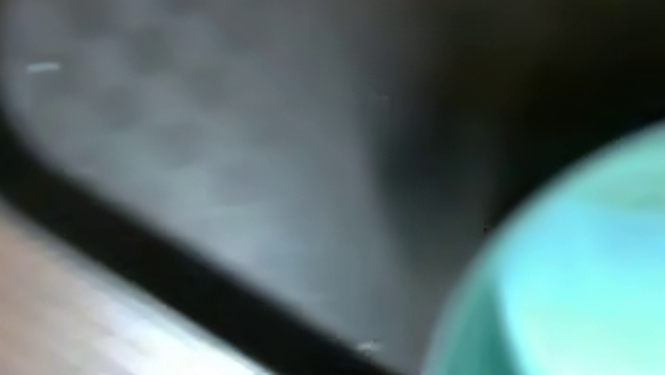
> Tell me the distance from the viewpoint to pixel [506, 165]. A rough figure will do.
Approx. 17 centimeters
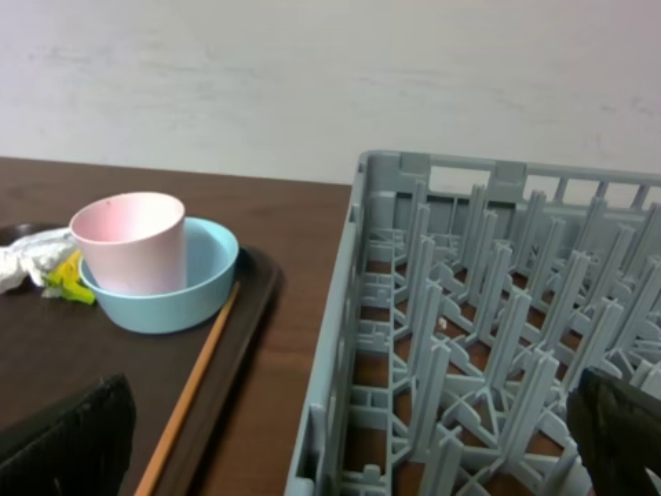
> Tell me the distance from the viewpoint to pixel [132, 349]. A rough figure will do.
Approx. 33 centimeters
